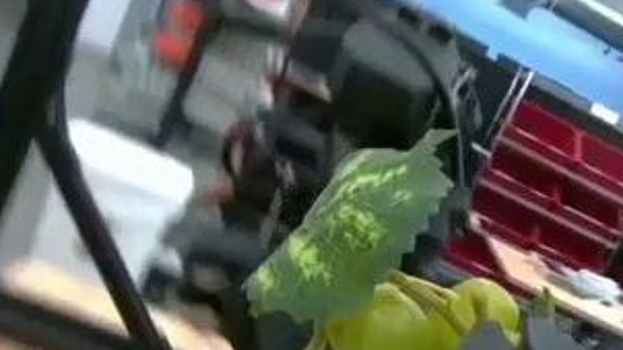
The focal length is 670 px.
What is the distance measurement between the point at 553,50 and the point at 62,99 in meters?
4.331

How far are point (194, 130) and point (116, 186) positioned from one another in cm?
55.6

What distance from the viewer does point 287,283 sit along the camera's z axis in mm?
136

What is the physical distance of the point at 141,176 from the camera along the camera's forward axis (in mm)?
2324

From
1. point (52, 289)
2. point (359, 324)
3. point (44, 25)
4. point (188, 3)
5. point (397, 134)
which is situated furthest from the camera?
point (188, 3)

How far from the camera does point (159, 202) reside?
2320 mm

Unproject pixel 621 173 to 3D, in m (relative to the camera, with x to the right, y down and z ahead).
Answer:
(2.126, -0.020, 4.285)

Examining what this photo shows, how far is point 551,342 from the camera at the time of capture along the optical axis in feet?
0.285

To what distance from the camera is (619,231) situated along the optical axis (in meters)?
4.316

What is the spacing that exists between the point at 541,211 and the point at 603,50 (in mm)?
1212

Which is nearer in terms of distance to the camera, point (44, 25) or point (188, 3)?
point (44, 25)

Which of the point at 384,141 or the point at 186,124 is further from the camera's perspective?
the point at 186,124

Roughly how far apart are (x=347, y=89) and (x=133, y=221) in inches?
81.54

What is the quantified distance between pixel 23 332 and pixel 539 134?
4.077 metres

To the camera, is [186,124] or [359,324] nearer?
[359,324]

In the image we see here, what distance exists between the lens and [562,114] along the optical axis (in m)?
4.356

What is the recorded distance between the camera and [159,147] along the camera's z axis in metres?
2.719

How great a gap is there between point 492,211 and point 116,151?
270.7cm

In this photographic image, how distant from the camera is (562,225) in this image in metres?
4.343

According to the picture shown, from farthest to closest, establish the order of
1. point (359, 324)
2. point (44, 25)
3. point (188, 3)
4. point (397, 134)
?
point (188, 3)
point (44, 25)
point (397, 134)
point (359, 324)

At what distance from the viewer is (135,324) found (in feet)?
2.326

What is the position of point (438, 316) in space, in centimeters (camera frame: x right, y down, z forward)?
(2.5, 2.8, 12.8)

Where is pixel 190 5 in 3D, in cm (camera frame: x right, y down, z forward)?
(-42.2, -61.9, 263.3)
